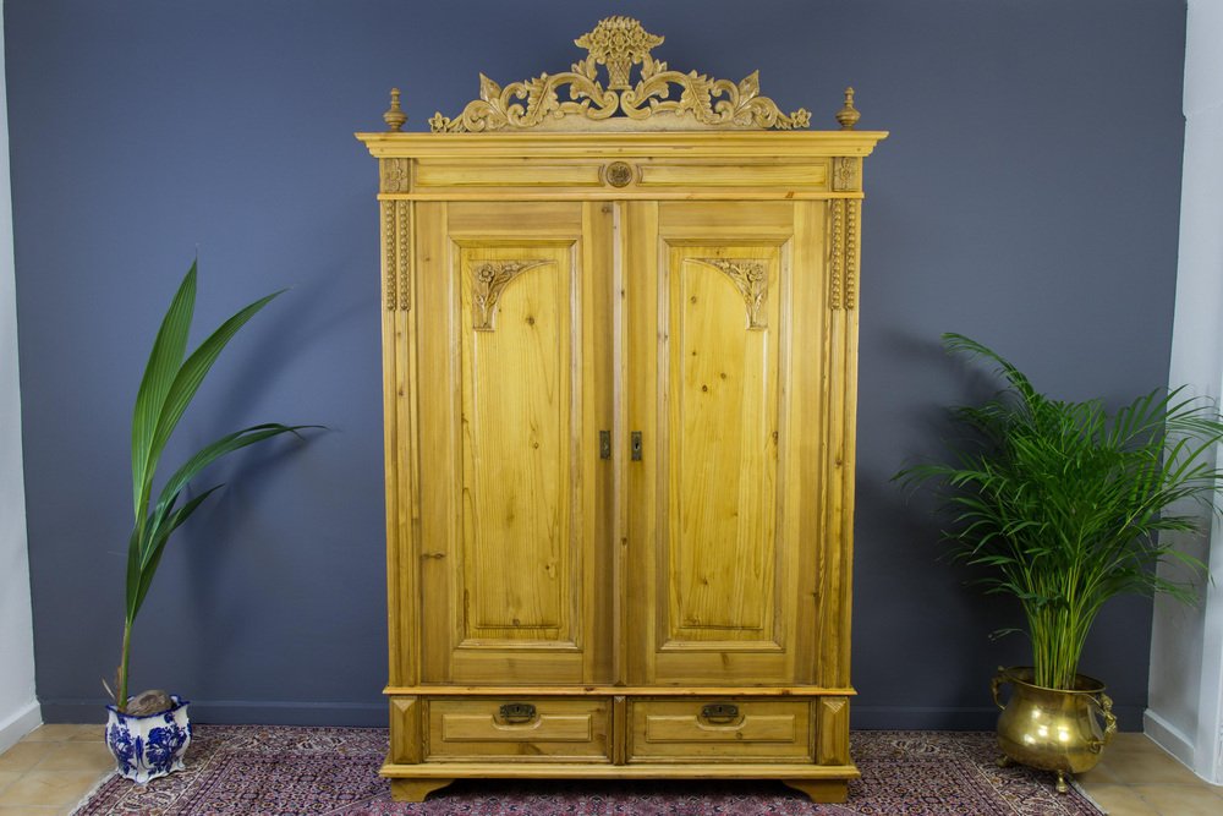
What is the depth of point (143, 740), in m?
2.547
